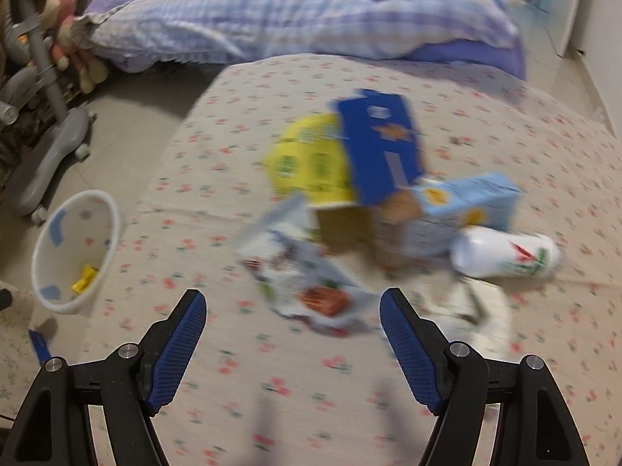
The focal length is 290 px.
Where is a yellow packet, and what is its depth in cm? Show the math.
Position in the image: (308, 159)
Opposite edges: (297, 121), (316, 206)
Size in pixels = √((316 - 297)² + (206 - 121)²) = 87 px
Actual size ≈ 6.5 cm
Depth = focal length × actual size / size in pixels = 290 × 6.5 / 87 = 21.7 cm
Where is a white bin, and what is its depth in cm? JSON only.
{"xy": [79, 235], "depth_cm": 38.4}
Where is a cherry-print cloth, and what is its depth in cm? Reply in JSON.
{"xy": [277, 407], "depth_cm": 17.2}
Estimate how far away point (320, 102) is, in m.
0.332
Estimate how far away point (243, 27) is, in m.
0.497
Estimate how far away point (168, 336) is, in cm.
7.8
